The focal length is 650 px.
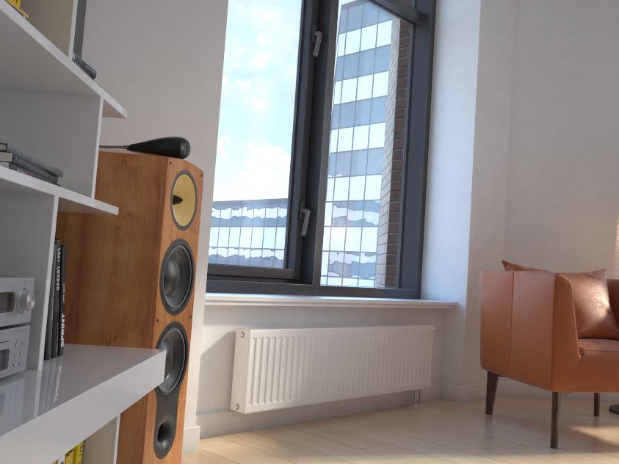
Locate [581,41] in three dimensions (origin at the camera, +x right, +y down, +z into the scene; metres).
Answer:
(1.87, -1.31, 4.40)

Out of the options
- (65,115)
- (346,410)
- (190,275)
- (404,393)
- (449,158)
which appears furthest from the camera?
(449,158)

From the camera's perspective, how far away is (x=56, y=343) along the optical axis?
1.41m

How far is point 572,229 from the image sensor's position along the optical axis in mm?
4316

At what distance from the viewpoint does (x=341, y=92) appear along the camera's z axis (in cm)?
386

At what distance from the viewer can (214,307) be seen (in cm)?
281

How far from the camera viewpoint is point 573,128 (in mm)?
4364

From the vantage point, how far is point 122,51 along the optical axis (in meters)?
2.34

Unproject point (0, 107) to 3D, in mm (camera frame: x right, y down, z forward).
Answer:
(-693, -279, 1486)

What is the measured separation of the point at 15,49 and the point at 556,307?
248 centimetres

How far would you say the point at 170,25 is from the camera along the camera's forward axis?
8.14ft

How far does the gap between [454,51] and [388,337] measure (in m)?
1.95

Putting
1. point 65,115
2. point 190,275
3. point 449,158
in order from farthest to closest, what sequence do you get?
point 449,158 > point 190,275 > point 65,115

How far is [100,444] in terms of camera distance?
56.6 inches

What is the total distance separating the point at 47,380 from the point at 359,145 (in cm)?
303

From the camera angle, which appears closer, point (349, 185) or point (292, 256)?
point (292, 256)

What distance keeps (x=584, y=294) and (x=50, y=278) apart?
9.33 feet

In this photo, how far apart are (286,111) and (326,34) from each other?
1.66 feet

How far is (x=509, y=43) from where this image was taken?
4.36 meters

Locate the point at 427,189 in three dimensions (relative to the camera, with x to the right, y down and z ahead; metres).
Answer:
(0.78, -0.28, 4.25)

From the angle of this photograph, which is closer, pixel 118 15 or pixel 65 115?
pixel 65 115

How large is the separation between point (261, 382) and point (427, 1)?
9.29 feet

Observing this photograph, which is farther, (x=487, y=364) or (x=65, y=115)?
(x=487, y=364)
